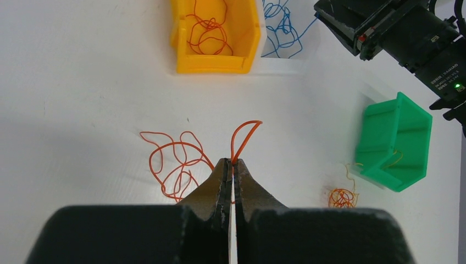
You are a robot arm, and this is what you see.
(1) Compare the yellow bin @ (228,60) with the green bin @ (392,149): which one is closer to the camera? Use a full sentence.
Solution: From the camera's viewpoint, the closer of the yellow bin @ (228,60) and the green bin @ (392,149) is the yellow bin.
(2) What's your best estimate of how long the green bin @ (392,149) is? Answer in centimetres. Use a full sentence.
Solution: The estimate for the length of the green bin @ (392,149) is 20.1 cm.
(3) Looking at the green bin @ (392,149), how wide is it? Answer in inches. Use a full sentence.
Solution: Edge to edge, the green bin @ (392,149) spans 5.5 in.
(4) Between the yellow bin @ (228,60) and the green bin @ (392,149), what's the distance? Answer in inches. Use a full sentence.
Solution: In the real scene, the yellow bin @ (228,60) and the green bin @ (392,149) are separated by 13.8 in, point to point.
